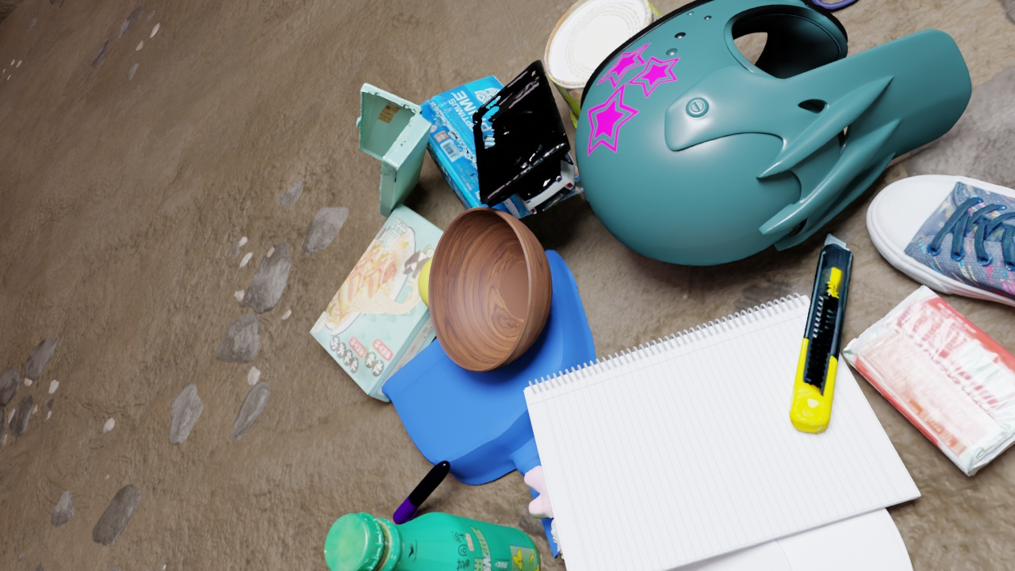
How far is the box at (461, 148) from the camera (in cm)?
80.4
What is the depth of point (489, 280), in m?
0.634
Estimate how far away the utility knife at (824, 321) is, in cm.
55.8
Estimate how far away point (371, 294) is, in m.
0.820
